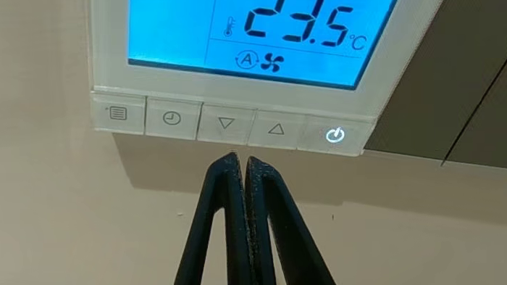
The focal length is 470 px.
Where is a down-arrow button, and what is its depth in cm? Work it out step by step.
Pixel: (225, 124)
Opposite edges: (199, 122), (251, 128)
Size in pixels = √((251 - 199)² + (128 - 122)²) = 52 px
Actual size ≈ 1.6 cm
Depth = focal length · actual size / size in pixels = 470 · 1.6 / 52 = 14.5 cm
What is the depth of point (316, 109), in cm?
14.1
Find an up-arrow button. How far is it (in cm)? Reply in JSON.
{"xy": [276, 130], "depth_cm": 14.7}
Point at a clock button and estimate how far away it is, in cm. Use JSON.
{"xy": [172, 118], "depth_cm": 14.4}
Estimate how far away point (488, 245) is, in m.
0.223
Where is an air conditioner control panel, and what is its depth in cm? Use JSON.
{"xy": [247, 27], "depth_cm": 12.3}
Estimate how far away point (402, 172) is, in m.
0.185
